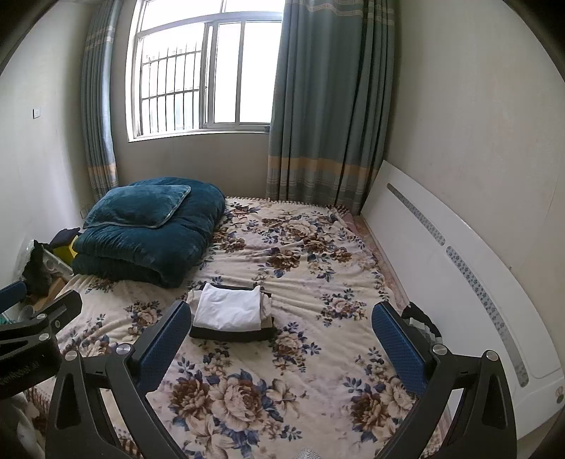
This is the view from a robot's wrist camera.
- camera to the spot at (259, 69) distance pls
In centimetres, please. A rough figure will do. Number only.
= 143
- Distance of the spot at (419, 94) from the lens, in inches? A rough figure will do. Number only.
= 39
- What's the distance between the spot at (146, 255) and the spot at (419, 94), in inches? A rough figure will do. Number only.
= 75
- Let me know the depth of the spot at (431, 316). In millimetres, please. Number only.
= 817
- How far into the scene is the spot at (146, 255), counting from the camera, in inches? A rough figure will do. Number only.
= 33
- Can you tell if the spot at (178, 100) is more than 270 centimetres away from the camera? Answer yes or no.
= No.
